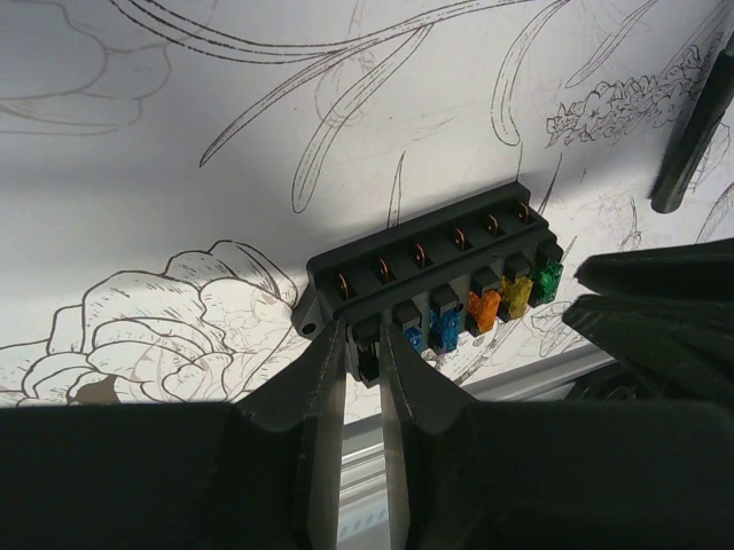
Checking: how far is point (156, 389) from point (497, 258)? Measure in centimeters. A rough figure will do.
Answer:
13 centimeters
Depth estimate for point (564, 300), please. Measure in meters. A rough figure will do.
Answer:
0.28 meters
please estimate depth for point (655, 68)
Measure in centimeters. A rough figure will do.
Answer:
18 centimeters
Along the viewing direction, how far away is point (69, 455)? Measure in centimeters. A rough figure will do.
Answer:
3 centimeters
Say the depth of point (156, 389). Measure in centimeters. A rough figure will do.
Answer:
16 centimeters
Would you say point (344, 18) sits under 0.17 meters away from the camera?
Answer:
yep
